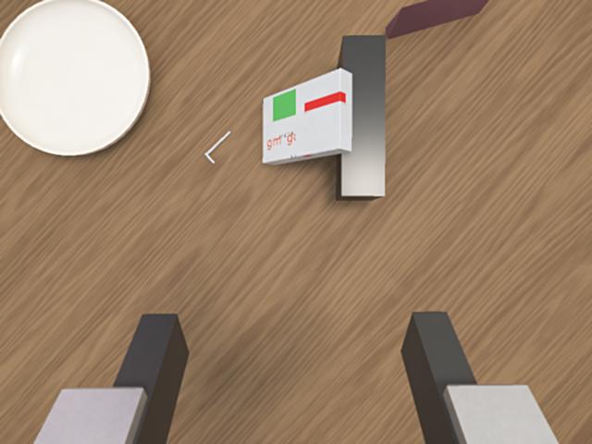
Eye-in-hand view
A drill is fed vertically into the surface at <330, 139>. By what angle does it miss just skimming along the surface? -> 46°
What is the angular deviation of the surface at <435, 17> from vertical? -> 0°
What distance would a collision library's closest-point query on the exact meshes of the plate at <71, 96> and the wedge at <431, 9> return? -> 23.3 cm
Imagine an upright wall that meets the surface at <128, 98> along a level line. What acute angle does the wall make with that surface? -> 90°
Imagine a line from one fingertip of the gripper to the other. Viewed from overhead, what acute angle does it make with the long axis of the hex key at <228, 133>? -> 43°
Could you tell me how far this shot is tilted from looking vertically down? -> 2°
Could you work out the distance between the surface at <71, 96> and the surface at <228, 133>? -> 16.3 cm
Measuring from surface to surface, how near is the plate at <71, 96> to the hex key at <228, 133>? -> 7.0 cm
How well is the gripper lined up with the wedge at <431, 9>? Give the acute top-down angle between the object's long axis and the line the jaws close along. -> 15°
